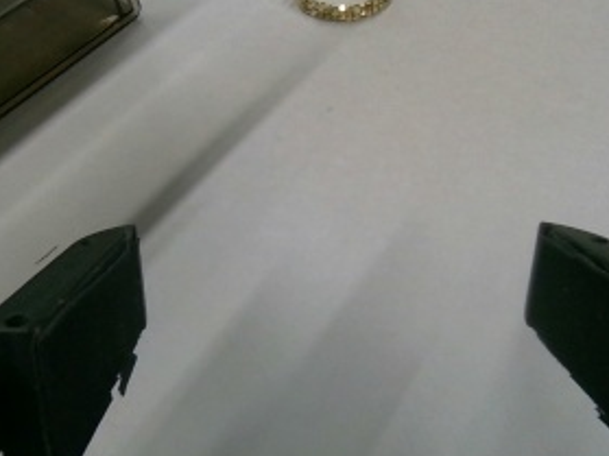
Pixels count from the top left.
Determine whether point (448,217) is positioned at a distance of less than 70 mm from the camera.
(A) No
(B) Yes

(A) No

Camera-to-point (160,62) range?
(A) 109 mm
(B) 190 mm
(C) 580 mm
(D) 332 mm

(B) 190 mm

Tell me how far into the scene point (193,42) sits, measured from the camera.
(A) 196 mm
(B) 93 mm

(A) 196 mm

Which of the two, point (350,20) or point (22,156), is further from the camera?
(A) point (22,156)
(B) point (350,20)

(B) point (350,20)

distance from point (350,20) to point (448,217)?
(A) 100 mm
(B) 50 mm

(A) 100 mm

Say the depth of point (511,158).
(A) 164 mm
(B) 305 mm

(A) 164 mm

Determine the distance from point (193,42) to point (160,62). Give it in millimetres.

17 mm.

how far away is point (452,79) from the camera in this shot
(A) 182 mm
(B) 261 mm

(A) 182 mm

